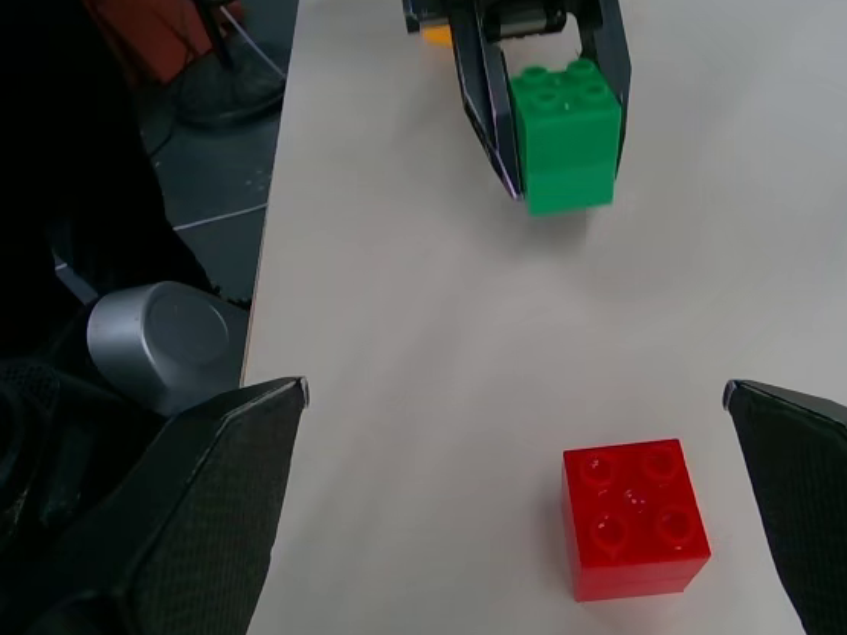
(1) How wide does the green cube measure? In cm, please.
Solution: 3.2 centimetres
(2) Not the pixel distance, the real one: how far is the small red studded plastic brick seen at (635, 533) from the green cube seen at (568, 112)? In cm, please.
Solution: 12.8 centimetres
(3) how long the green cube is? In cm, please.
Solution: 4.6 centimetres
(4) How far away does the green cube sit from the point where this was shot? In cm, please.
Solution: 19.0 centimetres
